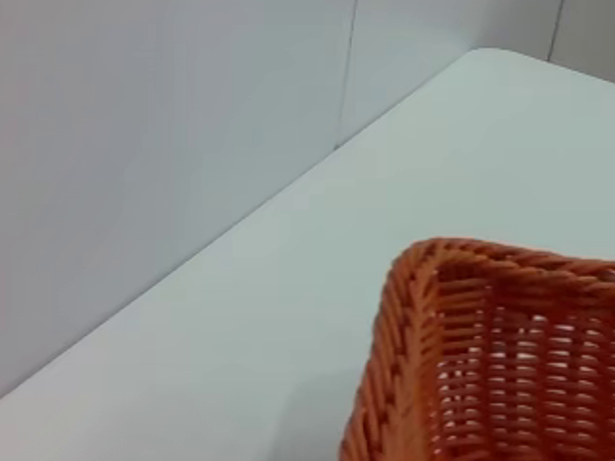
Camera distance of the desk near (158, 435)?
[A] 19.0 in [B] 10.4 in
A
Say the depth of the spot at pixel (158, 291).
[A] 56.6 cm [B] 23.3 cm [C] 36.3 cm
A
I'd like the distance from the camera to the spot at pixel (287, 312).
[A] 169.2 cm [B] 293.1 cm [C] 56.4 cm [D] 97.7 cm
C
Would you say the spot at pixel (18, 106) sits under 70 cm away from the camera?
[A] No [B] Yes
B
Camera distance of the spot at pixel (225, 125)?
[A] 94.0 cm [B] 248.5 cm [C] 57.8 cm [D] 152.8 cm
C
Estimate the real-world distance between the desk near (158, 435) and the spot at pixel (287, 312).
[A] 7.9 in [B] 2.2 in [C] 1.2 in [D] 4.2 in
D
